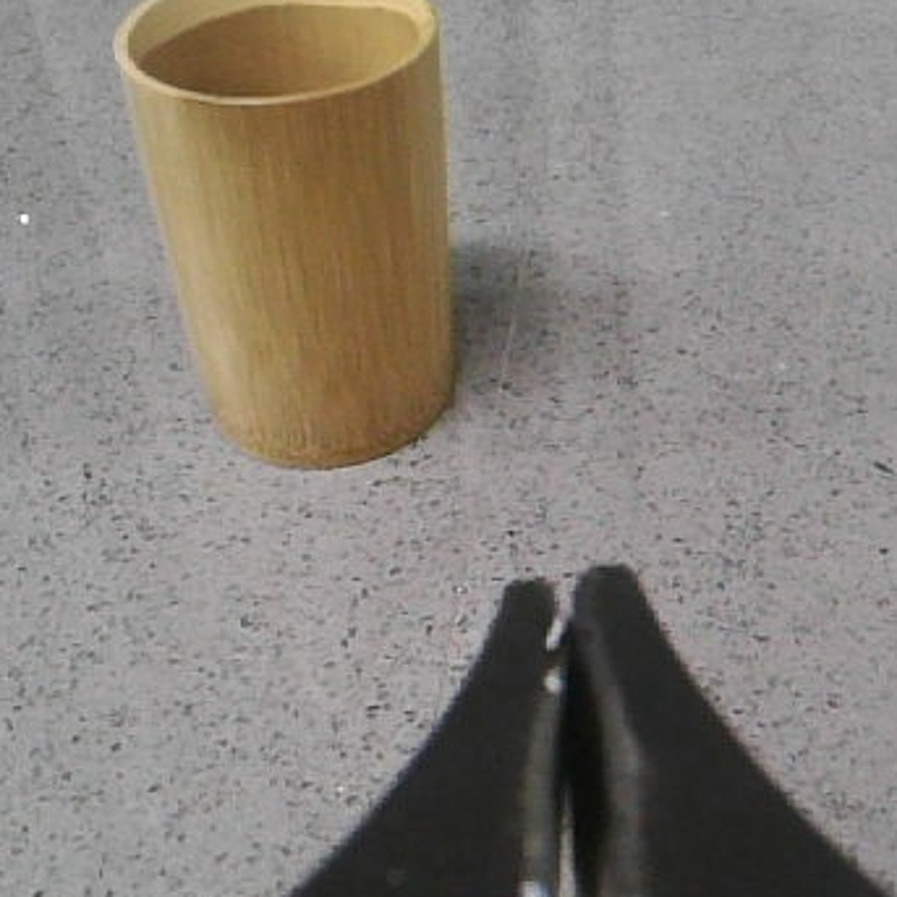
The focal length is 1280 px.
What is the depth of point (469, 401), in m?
0.413
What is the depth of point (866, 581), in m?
0.361
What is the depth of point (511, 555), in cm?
36.6
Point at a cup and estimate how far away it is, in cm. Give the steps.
Pixel: (281, 77)
Edges: (165, 245), (444, 178)
Apparent size = √((444 - 165)² + (245 - 178)²) = 287 px
Real size ≈ 7.7 cm
Distance = focal length · real size / apparent size = 1280 · 7.7 / 287 = 34.3 cm
